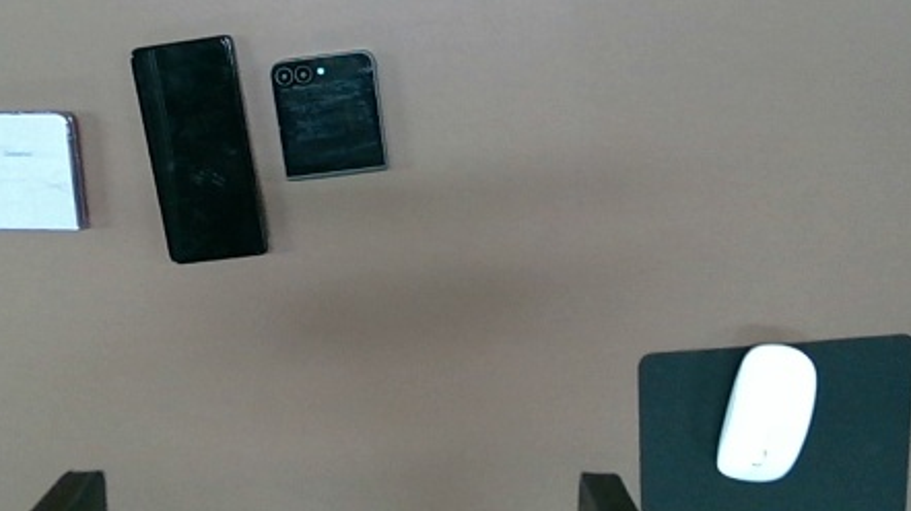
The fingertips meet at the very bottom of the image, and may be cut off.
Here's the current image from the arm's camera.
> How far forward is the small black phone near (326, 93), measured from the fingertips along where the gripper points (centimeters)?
approx. 40.3 centimeters
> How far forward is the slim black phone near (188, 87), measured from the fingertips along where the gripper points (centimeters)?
approx. 39.9 centimeters
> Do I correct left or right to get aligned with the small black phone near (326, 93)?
left
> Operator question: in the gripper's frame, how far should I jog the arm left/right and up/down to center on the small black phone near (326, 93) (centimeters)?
3.7 centimeters left, 9.5 centimeters up
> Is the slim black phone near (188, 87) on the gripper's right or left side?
left
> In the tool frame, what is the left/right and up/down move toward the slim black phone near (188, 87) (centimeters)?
13.3 centimeters left, 9.9 centimeters up
